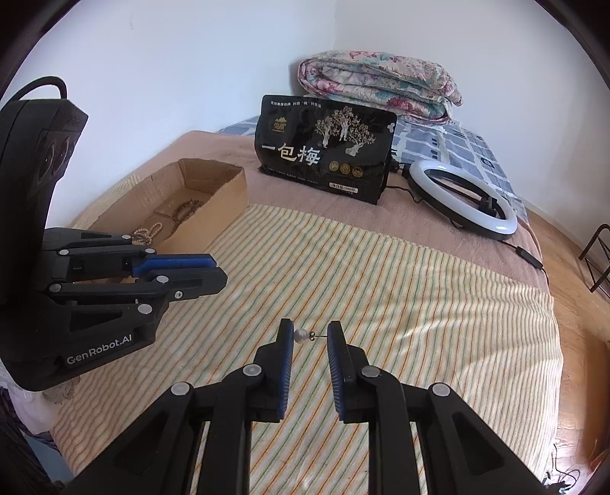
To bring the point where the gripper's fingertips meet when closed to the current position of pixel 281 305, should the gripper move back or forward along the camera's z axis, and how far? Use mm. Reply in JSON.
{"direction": "forward", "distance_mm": 104}

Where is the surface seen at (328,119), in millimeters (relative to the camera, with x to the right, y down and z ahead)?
(33, -224, 311)

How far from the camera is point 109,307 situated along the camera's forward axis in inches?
2.84

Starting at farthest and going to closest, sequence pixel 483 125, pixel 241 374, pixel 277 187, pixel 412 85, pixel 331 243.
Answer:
pixel 483 125, pixel 412 85, pixel 277 187, pixel 331 243, pixel 241 374

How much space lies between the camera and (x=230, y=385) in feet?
0.216

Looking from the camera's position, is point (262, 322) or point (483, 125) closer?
point (262, 322)

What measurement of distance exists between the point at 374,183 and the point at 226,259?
23.8 cm

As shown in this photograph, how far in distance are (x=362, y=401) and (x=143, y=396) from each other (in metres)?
0.217

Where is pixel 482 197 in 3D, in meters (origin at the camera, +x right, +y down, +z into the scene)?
(0.387, -0.148, 0.393)

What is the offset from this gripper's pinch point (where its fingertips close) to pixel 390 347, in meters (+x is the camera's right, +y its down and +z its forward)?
(0.078, 0.041, 0.073)

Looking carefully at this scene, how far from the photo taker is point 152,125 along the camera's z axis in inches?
18.64

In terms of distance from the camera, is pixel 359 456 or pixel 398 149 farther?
pixel 398 149

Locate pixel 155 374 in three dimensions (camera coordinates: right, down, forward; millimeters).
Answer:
(-147, 107, 176)

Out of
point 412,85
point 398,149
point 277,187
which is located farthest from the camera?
point 412,85

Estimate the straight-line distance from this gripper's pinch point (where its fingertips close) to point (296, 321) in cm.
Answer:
9.5

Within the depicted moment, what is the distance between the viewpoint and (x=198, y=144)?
543 millimetres

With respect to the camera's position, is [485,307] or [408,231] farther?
[408,231]

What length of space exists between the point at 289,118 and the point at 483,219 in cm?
35.7

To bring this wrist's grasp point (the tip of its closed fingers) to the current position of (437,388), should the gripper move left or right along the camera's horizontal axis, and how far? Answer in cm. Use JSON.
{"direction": "right", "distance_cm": 4.1}

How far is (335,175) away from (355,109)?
0.111 meters

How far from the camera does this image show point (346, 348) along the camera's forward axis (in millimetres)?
91

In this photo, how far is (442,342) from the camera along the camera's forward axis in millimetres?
202

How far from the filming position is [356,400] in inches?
2.55

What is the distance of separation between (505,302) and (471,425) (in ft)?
0.906

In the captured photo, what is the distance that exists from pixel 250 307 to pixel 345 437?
0.504 feet

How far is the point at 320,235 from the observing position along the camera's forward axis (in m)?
0.300

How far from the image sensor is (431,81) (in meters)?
0.617
